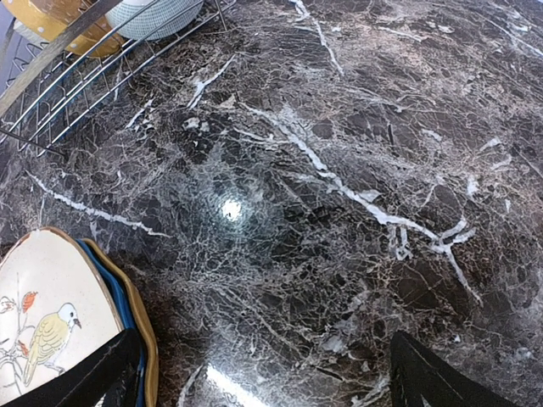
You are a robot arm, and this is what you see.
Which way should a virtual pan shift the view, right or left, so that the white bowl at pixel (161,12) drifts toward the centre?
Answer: Left
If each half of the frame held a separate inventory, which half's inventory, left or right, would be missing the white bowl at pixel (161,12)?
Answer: Right
